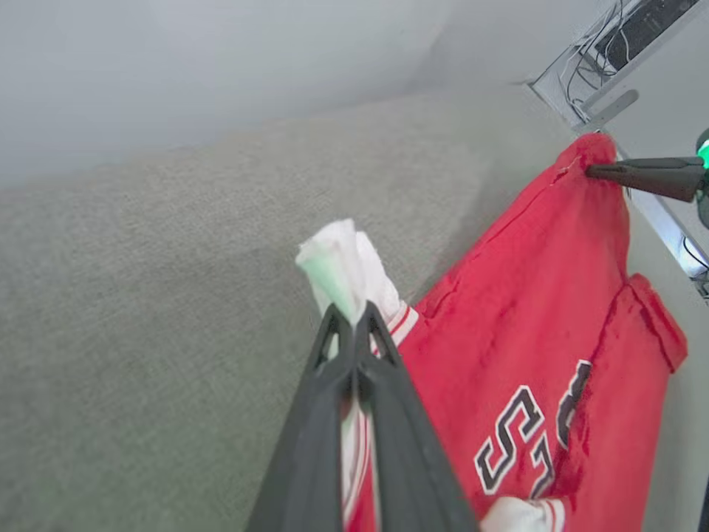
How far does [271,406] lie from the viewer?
0.612 feet

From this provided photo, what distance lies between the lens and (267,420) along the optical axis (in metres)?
0.183

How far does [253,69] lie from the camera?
0.352 metres

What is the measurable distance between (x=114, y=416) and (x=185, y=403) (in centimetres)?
2.9

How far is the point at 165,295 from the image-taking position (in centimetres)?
19.4

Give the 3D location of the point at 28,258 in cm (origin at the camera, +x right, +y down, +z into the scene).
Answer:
(-16.4, -0.4, 18.0)

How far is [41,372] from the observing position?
16.0cm

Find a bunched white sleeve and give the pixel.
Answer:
(341, 258)

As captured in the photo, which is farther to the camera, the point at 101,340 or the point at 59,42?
the point at 59,42

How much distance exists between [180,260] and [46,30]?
193mm

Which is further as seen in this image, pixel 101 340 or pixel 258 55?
pixel 258 55

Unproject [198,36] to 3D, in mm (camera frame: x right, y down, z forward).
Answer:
(-130, -192, 294)

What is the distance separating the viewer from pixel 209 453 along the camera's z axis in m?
0.168

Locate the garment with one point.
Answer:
(549,311)

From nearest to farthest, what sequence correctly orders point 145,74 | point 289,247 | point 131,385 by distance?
point 131,385, point 289,247, point 145,74

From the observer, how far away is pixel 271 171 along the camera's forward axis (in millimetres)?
250

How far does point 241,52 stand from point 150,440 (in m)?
0.323

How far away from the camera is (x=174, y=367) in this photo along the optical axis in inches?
7.04

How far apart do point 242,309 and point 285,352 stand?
3.4 centimetres
